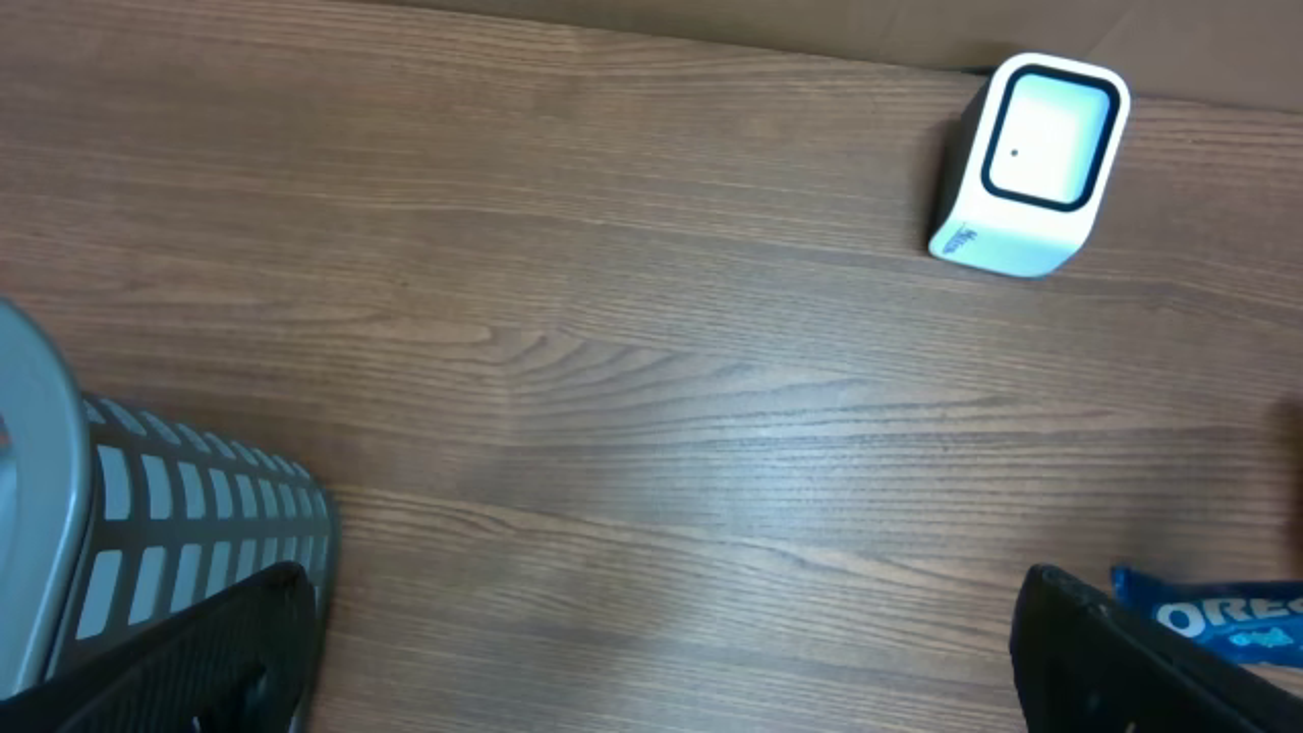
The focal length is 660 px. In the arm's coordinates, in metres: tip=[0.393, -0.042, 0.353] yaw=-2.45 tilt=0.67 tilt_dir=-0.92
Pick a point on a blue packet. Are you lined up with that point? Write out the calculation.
Blue packet: pixel (1236, 617)
Going straight down, the gripper lands at: (635, 533)
Gap right in the picture ≈ 0.327 m
Gap up in the picture ≈ -0.040 m
Picture right, in the arm's axes = (cos(yaw), sin(yaw)) = (cos(-2.45), sin(-2.45)) = (-0.770, -0.638)
Picture up, in the arm's axes = (-sin(yaw), cos(yaw)) = (0.638, -0.770)
Move = gap right * picture right + gap up * picture up = 0.327 * (-0.770, -0.638) + (-0.040) * (0.638, -0.770) = (-0.277, -0.178) m
Target = tip + move = (0.393, -0.042) + (-0.277, -0.178) = (0.116, -0.220) m
Length of the move = sqrt((-0.277)^2 + (-0.178)^2) = 0.329 m
Lined up (within 0.02 m)? 0.329 >= 0.02, so no
